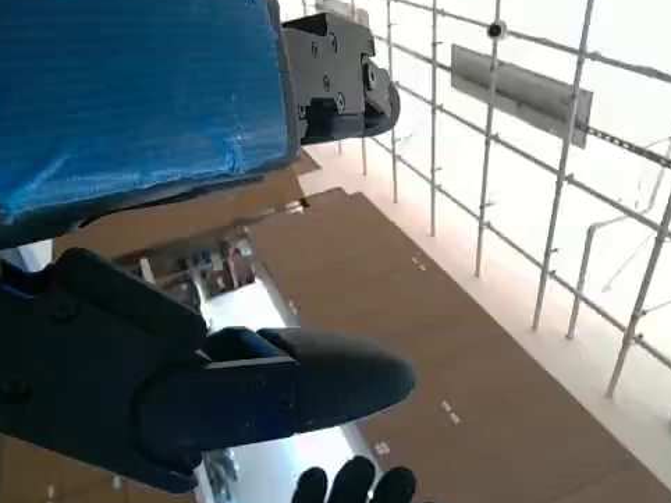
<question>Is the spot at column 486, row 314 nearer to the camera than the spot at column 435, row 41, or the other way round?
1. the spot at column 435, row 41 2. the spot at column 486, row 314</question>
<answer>2</answer>
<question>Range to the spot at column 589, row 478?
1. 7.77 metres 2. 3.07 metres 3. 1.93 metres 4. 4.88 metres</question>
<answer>3</answer>
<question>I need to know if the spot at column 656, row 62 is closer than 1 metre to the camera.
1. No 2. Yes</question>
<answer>1</answer>
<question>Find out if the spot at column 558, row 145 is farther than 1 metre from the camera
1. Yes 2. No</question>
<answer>1</answer>
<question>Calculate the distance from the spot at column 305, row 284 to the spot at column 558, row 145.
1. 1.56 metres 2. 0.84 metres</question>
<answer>1</answer>
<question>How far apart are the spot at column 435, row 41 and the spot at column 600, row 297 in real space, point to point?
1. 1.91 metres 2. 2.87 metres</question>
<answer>1</answer>
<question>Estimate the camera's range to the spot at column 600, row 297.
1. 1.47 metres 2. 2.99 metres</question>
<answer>2</answer>
